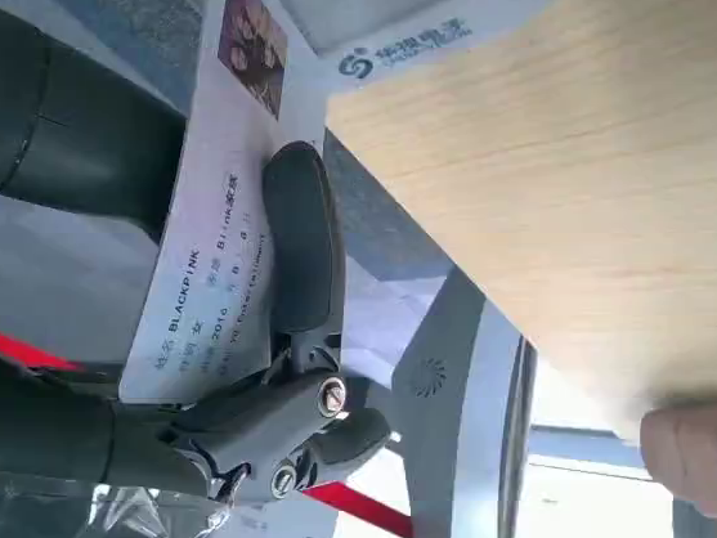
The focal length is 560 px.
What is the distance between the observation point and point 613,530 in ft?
10.25

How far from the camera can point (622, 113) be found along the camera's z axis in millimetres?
186

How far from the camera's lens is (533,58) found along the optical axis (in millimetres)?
173

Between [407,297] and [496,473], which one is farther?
[407,297]

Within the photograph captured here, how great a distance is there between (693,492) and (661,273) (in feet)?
0.63

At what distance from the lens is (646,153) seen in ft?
0.66

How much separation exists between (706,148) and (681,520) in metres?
3.29

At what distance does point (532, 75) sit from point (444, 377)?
3.701 ft

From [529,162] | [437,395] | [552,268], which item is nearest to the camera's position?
[529,162]

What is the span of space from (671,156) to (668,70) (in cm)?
4.0

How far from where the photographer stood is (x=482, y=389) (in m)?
1.28

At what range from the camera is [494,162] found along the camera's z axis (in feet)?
0.72

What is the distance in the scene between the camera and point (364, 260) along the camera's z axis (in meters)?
2.03

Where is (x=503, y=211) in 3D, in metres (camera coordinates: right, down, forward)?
(0.061, -0.024, 0.248)

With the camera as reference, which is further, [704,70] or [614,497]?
[614,497]

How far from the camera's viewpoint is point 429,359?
4.282ft

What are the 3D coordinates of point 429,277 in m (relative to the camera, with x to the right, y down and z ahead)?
(0.243, 0.031, 2.019)

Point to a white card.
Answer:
(207, 211)
